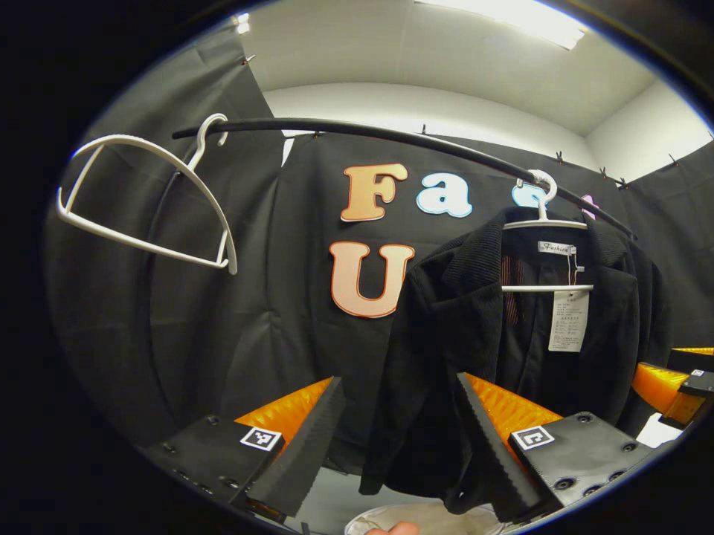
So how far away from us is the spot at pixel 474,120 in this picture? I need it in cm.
The spot at pixel 474,120 sits about 128.9 centimetres away.
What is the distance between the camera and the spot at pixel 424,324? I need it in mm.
About 277 millimetres.
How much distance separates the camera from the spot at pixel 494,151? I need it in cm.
The depth is 94.8 centimetres.
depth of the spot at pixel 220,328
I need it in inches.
Somewhere near 27.9 inches.
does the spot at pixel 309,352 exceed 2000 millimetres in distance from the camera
Nope.
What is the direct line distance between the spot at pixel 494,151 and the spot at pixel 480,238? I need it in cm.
Just about 109.8 centimetres.
